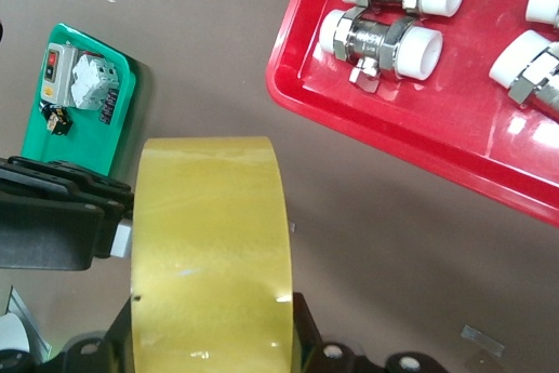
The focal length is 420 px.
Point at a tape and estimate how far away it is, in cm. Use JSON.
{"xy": [211, 270], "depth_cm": 13.0}
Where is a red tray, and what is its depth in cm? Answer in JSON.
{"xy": [454, 124], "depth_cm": 35.3}
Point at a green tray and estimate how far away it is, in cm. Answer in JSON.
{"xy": [89, 146], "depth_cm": 69.7}
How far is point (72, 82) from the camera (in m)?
0.671
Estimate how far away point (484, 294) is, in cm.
33.9
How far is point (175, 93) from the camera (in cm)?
57.7
